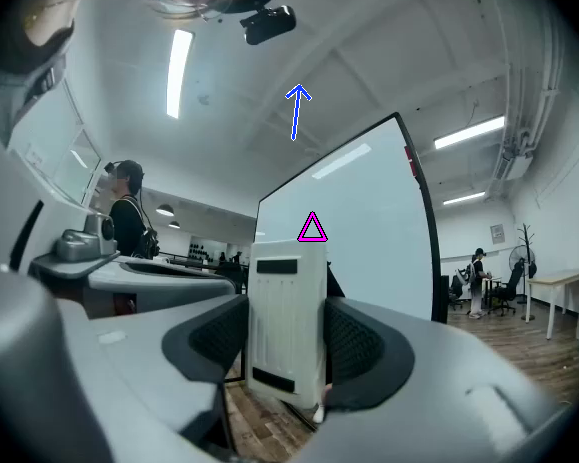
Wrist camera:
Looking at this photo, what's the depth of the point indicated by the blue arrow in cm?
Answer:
The point indicated by the blue arrow appears at a camera distance of 181.4 cm.
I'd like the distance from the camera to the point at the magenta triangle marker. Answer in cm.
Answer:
The scene depth at the point at the magenta triangle marker is 75.3 cm.
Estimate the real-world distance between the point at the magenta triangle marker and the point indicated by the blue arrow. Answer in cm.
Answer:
The straight-line distance between the point at the magenta triangle marker and the point indicated by the blue arrow is 252.8 cm.
